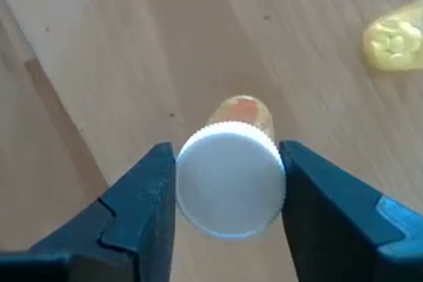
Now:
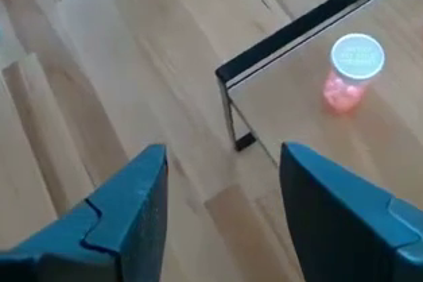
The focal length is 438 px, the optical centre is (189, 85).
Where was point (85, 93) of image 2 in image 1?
out of view
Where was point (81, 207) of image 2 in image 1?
on the gripper
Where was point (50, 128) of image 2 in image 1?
out of view
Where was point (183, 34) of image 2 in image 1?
out of view
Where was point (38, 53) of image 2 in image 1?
out of view
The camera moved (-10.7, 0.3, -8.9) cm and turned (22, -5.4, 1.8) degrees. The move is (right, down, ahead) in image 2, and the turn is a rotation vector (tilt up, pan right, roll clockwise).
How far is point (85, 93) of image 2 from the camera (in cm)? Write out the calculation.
Same point in image 1: out of view, so can't triangulate
Depth ≈ 47.5 cm
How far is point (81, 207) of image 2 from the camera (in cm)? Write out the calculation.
Same point in image 1: it moves with the camera, so can't triangulate
Depth ≈ 7.1 cm
